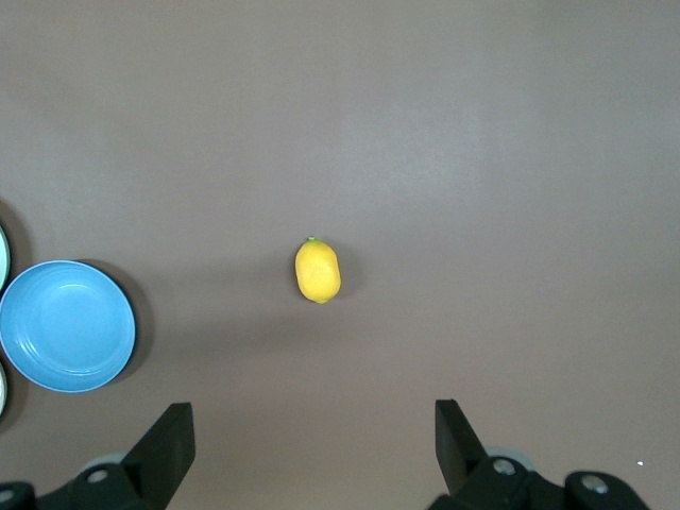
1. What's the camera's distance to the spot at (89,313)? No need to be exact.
61 cm
